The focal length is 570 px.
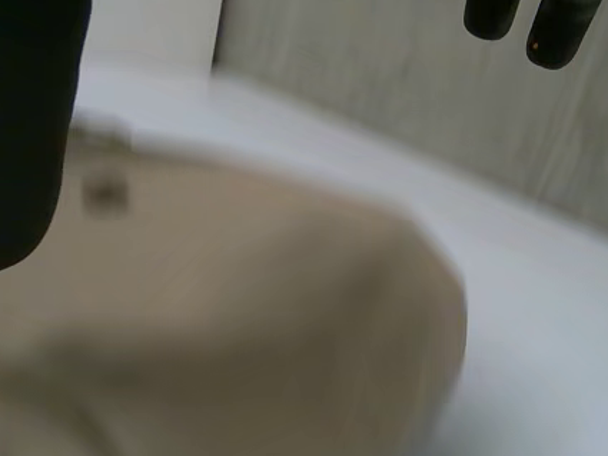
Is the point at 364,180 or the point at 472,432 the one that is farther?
the point at 364,180

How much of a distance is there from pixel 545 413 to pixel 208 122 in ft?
1.513

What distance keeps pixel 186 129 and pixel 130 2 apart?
0.368 meters

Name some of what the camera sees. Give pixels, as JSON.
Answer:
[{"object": "tan cloth", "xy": [193, 342]}]

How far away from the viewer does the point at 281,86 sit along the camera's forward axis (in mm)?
858

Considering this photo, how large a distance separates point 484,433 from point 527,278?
0.200 metres

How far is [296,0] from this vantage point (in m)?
0.808

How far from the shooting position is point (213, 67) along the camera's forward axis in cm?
94.8

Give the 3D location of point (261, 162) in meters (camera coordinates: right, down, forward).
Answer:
(-0.041, -0.064, 0.541)

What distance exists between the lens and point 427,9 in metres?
0.674

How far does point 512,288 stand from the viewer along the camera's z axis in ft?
1.344

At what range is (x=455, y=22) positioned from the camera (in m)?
0.652

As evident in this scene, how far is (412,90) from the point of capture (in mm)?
708

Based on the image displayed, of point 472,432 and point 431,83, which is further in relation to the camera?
point 431,83

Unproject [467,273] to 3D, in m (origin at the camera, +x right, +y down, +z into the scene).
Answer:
(0.120, 0.033, 0.414)

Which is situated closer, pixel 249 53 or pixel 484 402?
pixel 484 402

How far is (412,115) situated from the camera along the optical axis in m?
0.715

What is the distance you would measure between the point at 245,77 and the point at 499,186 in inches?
17.82
